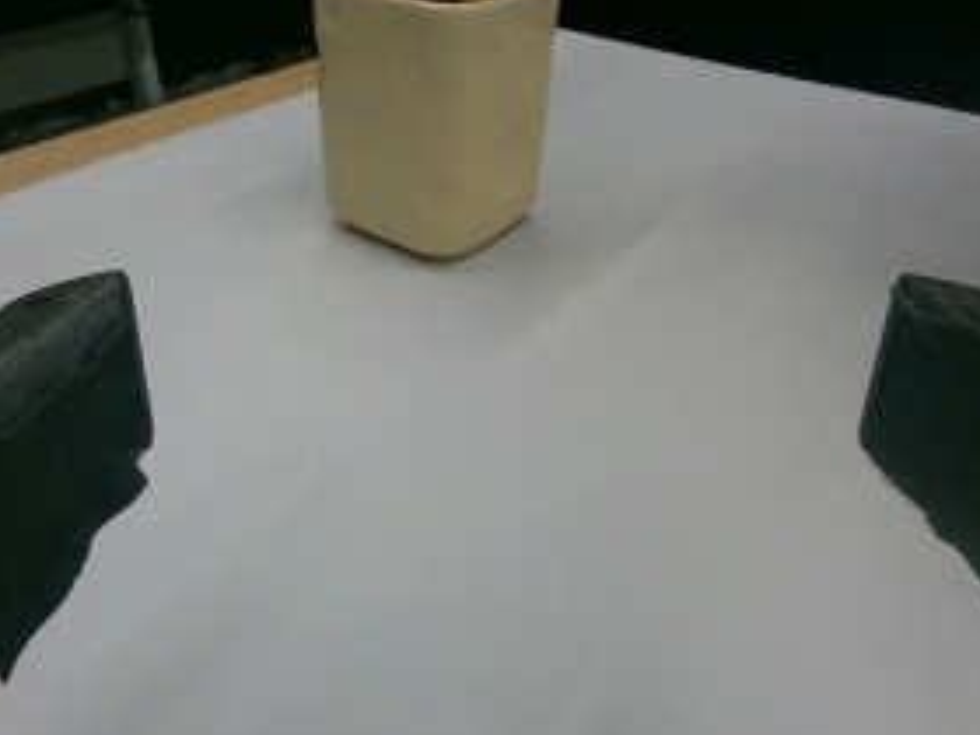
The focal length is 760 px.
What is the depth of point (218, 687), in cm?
17.9
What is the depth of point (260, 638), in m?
0.19
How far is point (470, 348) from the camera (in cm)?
29.1
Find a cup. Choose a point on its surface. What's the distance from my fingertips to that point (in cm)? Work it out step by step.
Where the fingertips would meet: at (519, 346), depth: about 11.2 cm
Cup: at (432, 78), depth: about 28.8 cm
Forward = object depth - fingertip depth = 28.8 - 11.2 = 17.6 cm
Right of the fingertips: about -1.7 cm
Down from the fingertips: about -9.9 cm
Straight-line distance = sqrt(forward^2 + right^2 + down^2) = sqrt(17.6^2 + (-1.7)^2 + (-9.9)^2) = 20.3 cm
